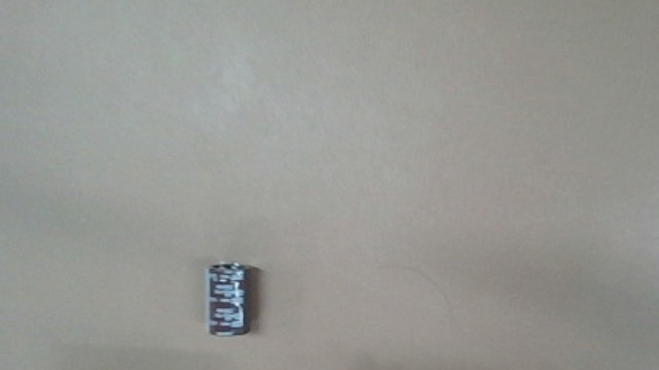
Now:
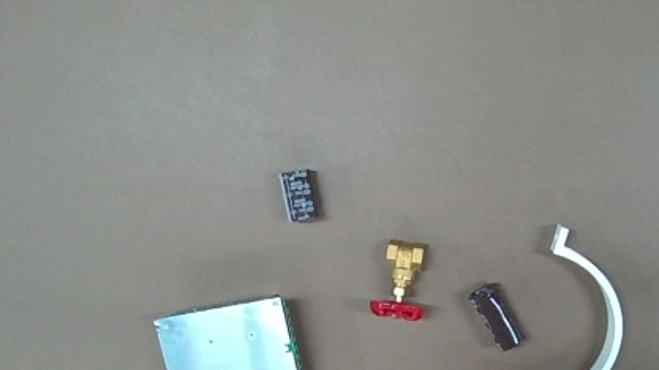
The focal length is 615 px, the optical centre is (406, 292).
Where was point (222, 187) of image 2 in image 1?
[130, 259]
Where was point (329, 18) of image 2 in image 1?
[323, 74]
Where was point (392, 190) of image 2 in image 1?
[356, 318]
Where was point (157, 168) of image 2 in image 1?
[47, 212]
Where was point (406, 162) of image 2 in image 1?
[383, 286]
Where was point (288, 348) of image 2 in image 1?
out of view
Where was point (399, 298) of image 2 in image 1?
out of view
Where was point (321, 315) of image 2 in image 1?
out of view
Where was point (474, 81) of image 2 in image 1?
[496, 205]
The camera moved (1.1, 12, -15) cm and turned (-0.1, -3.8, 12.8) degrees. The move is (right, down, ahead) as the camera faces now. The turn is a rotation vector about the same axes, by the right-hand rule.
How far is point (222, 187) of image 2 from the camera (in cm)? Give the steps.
Match in image 1: (130, 259)
Lens distortion: small
Corrected for the turn = (130, 259) rotated by (0.1, 3.8, -12.8) degrees = (177, 315)
Disparity in y = 315 - 187 = 128 px
Pixels from centre = 315 - 292 = 23 px
Depth = (focal length · move down - pixels from centre · move ahead) / disparity = (615 · 12 - 23 · (-15)) / 128 = (7380 - (-345)) / 128 = 7725 / 128 = 60.4 cm
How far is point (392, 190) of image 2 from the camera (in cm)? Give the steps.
Match in image 1: (356, 318)
Lens distortion: small
Corrected for the turn = (356, 318) rotated by (0.1, 3.8, -12.8) degrees = (403, 323)
Disparity in y = 323 - 190 = 133 px
Pixels from centre = 323 - 292 = 31 px
Depth = (focal length · move down - pixels from centre · move ahead) / disparity = (615 · 12 - 31 · (-15)) / 133 = (7380 - (-465)) / 133 = 7845 / 133 = 59.0 cm
